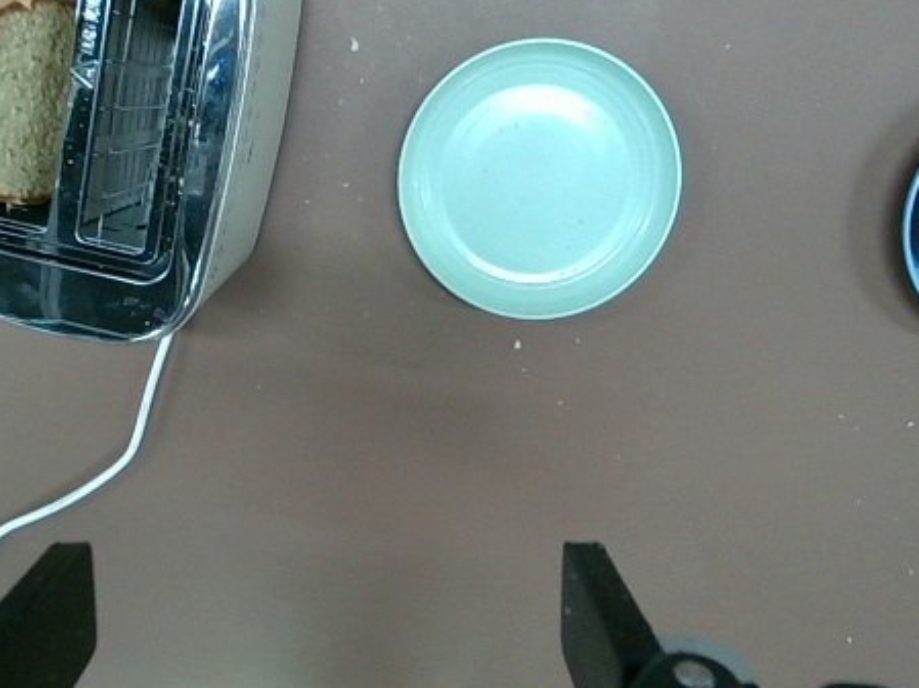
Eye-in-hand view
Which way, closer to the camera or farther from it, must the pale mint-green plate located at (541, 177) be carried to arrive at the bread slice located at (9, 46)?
closer
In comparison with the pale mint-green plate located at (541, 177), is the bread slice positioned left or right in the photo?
left
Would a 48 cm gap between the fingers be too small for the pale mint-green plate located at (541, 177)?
no
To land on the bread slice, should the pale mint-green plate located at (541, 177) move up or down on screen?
up
